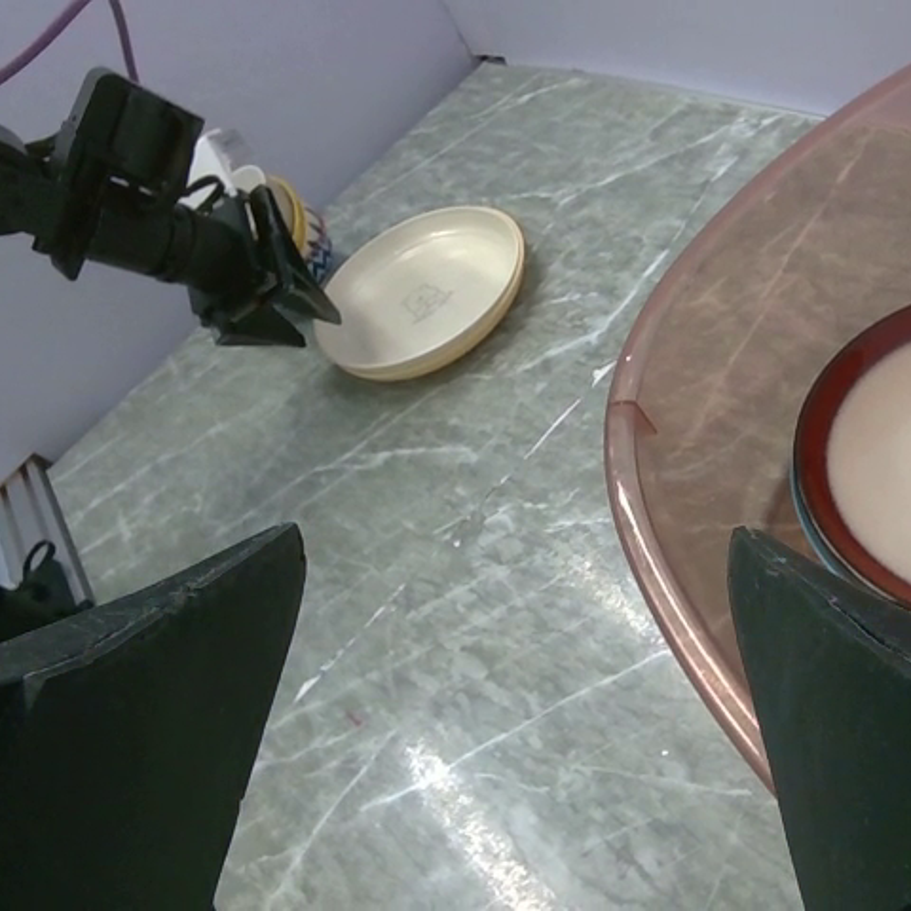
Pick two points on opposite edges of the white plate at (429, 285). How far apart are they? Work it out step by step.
Actual size ≈ 19.8 cm
Opposite edges: (329, 356), (518, 230)
Apparent size = √((518 - 329)² + (356 - 230)²) = 227 px
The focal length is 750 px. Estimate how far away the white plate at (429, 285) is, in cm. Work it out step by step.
Depth = focal length · actual size / apparent size = 750 · 19.8 / 227 = 65.4 cm
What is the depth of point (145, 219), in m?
0.507
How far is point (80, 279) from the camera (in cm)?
78.7
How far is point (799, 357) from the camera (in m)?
0.454
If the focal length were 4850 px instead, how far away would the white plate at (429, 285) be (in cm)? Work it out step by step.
Depth = focal length · actual size / apparent size = 4850 · 19.8 / 227 = 423.0 cm
